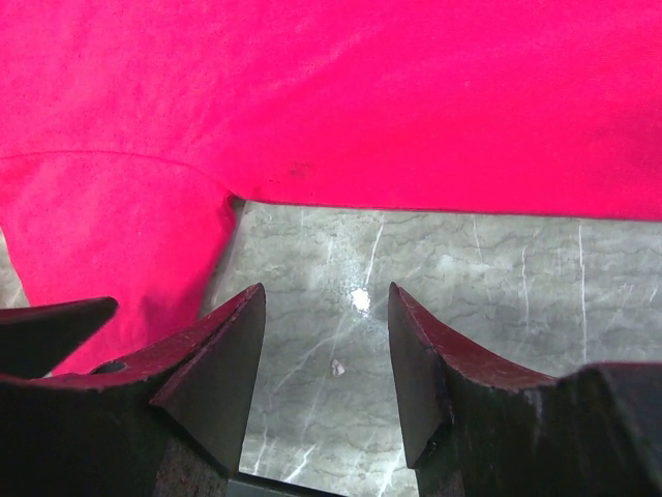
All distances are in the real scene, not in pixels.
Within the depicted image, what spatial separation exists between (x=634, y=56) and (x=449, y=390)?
6.42 inches

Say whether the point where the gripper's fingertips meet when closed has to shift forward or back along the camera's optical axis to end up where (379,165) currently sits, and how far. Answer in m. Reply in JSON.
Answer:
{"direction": "forward", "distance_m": 0.045}

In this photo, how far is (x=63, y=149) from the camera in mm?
260

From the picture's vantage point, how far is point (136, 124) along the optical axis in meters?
0.239

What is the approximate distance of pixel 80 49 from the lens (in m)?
0.247

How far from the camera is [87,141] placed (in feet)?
0.829

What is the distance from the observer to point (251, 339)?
128 mm

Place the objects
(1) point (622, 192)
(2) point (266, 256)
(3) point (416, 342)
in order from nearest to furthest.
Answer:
(3) point (416, 342), (1) point (622, 192), (2) point (266, 256)

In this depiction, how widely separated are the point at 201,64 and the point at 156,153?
2.23 inches

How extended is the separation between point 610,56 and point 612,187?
5.2cm

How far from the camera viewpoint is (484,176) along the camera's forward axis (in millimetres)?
179

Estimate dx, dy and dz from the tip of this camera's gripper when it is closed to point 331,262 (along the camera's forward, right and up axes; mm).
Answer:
(60, 1, 10)

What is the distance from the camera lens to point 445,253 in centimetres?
19.0

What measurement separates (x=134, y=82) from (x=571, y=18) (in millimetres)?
226

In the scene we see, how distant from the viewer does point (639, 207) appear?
162 millimetres

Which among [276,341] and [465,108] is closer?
[465,108]

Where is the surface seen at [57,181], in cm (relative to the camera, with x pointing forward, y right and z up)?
(26.6, -18.6, 4.3)

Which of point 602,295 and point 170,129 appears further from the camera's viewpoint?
point 170,129

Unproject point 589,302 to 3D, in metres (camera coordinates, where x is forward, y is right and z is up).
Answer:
(0.172, 0.107, -0.024)

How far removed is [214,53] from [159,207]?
0.092m

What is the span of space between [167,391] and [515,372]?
61mm

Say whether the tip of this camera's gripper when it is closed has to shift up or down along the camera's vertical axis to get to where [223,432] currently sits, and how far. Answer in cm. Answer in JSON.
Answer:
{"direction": "down", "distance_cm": 2.7}

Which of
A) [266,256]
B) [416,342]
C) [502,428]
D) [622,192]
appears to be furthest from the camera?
[266,256]

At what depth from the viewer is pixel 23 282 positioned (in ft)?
0.946

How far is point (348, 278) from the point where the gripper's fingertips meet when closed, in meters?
0.059

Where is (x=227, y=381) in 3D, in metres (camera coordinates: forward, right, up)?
(0.102, -0.028, -0.034)

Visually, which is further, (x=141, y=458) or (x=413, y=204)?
(x=413, y=204)
